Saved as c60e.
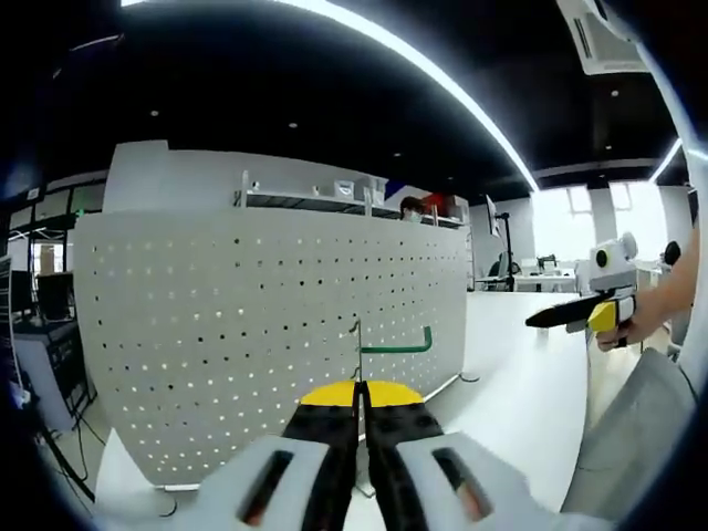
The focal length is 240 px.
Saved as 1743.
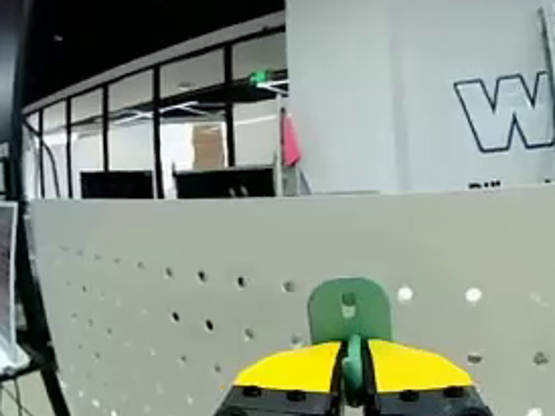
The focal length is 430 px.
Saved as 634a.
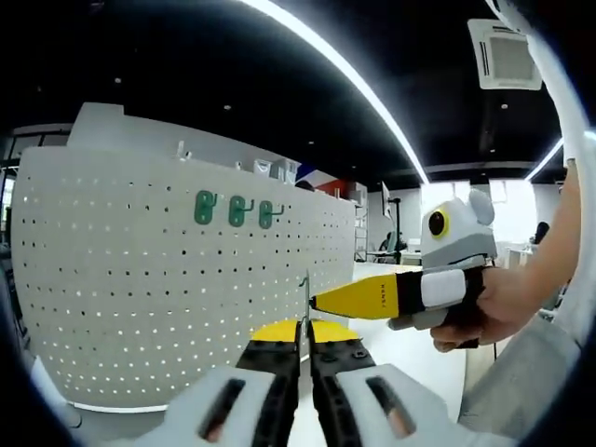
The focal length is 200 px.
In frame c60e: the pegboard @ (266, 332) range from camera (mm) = 252
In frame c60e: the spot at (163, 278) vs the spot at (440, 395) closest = spot at (163, 278)
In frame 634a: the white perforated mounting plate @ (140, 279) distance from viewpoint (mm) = 169
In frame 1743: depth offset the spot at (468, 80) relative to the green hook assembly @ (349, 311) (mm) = 2205
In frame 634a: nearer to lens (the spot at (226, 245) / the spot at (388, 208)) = spot at (226, 245)
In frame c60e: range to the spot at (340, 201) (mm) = 2617
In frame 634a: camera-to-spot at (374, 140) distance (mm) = 3301
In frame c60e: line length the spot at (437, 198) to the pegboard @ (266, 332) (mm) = 4881
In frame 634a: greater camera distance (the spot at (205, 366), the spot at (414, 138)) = spot at (414, 138)
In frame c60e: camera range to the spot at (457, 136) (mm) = 2762
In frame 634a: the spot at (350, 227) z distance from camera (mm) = 507
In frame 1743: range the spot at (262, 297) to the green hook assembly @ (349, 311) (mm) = 76
